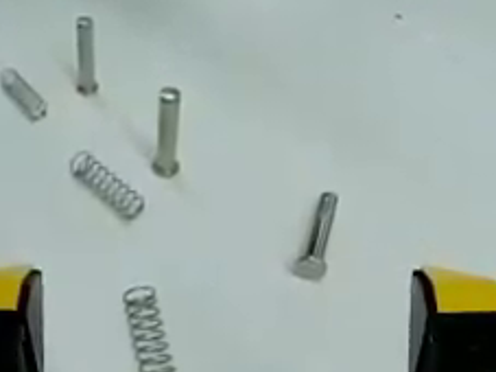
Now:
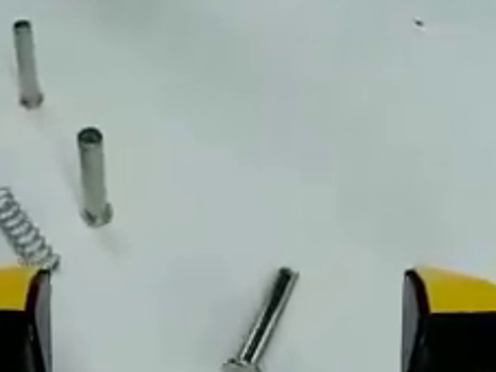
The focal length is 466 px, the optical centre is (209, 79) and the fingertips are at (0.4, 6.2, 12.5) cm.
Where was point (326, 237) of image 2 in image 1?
[349, 176]
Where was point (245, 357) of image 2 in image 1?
[312, 254]
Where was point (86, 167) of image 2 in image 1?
[162, 125]
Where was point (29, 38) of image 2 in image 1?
[90, 32]
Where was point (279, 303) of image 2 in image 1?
[327, 217]
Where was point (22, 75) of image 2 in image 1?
[81, 66]
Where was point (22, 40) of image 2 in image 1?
[83, 35]
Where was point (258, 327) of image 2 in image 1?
[317, 232]
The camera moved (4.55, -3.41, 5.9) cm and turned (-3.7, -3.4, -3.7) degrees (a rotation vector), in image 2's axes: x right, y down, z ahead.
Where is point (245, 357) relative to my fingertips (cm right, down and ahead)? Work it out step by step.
In image 1: (312, 254)
Lens distortion: too large to triangulate
Depth ≈ 16.9 cm
Right of the camera ≈ 1.5 cm
Down from the camera ≈ 11.6 cm
Offset = (right, down, depth) − fingertips = (1.5, 11.6, 16.9) − (0.4, 6.2, 12.5) = (1.1, 5.4, 4.4) cm
Is that point where the fingertips would close? no
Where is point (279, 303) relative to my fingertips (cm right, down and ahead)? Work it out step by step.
In image 1: (327, 217)
Lens distortion: too large to triangulate
Depth ≈ 19.2 cm
Right of the camera ≈ 3.2 cm
Down from the camera ≈ 10.2 cm
Offset = (right, down, depth) − fingertips = (3.2, 10.2, 19.2) − (0.4, 6.2, 12.5) = (2.8, 4.0, 6.7) cm
Is that point where the fingertips would close? no
